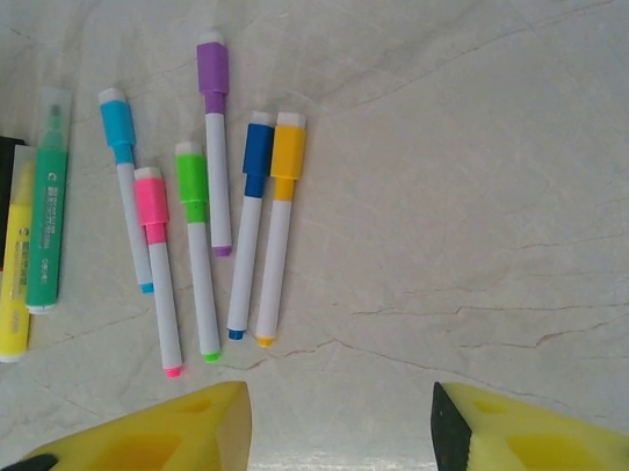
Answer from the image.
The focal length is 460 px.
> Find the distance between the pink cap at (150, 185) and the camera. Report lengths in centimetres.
24.1
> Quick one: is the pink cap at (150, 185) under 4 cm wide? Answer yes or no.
Yes
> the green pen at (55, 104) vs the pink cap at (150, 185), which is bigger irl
green pen
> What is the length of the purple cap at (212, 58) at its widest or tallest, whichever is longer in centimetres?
4.1
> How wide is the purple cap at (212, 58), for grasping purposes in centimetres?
1.4
